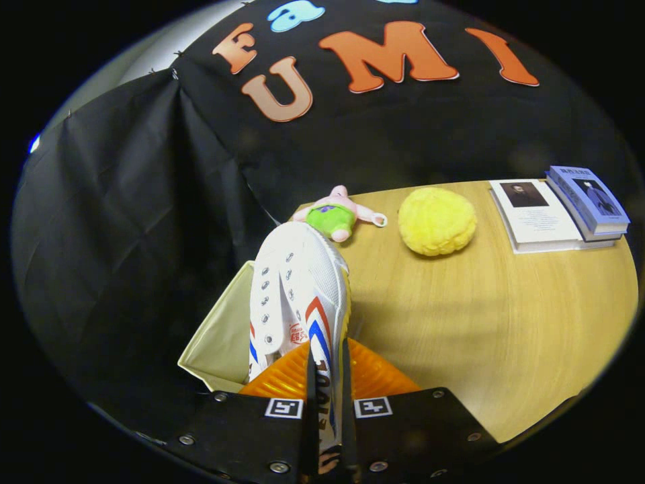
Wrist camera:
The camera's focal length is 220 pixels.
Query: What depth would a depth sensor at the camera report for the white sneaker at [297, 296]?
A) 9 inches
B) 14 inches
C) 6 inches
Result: C
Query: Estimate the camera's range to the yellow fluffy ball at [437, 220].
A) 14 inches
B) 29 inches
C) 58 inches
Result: A
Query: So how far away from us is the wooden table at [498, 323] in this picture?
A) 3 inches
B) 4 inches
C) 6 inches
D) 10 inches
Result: D
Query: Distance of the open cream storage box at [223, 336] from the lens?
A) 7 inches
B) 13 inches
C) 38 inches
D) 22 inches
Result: B
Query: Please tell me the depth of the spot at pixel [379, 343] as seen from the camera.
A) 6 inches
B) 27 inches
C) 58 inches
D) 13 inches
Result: D
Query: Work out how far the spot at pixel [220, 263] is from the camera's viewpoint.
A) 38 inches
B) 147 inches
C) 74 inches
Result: A
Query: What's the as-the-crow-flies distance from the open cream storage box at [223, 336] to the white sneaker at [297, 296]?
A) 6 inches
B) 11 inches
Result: B
